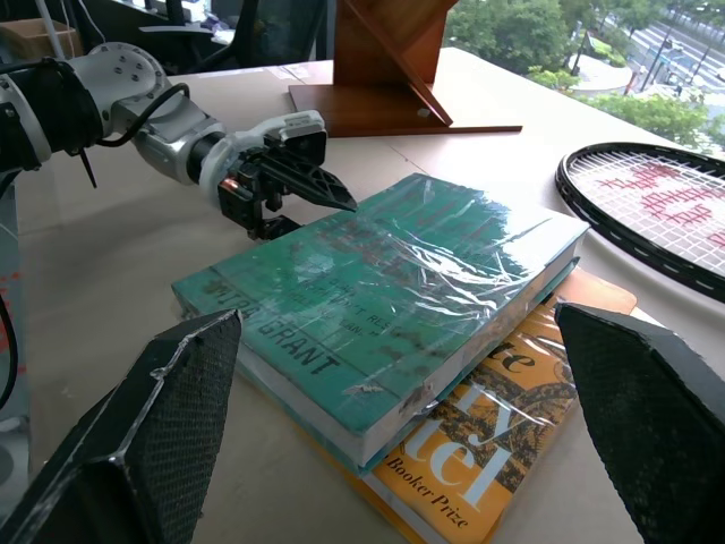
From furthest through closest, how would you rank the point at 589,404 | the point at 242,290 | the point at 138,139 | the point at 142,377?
the point at 138,139 > the point at 242,290 > the point at 589,404 > the point at 142,377

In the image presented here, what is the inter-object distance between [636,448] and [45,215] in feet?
1.45

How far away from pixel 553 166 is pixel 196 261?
16.21 inches

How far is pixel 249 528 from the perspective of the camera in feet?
0.67

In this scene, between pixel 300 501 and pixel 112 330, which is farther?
pixel 112 330

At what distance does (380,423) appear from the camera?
0.18m

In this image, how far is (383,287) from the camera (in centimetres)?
25.2

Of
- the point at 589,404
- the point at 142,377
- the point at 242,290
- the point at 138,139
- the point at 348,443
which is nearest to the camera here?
the point at 142,377

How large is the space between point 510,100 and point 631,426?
712 millimetres

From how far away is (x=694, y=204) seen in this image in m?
0.46

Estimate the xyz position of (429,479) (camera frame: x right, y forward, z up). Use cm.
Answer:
(3.2, 19.7, -9.2)

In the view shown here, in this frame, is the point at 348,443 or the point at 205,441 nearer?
the point at 205,441

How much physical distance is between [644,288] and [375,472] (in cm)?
28.7

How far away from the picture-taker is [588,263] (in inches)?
14.93

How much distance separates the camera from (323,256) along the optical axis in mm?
279

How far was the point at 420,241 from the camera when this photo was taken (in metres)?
0.29

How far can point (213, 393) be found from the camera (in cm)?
8.5

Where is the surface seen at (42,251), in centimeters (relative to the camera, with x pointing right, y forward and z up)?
(-24.4, 34.2, 1.6)

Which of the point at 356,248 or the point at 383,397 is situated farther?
the point at 356,248

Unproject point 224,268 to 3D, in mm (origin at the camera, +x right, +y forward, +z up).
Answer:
(-79, 268, 2)

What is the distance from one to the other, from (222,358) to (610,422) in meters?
0.07

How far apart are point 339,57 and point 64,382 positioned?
1.737 ft

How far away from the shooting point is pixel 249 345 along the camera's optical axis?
0.710 ft
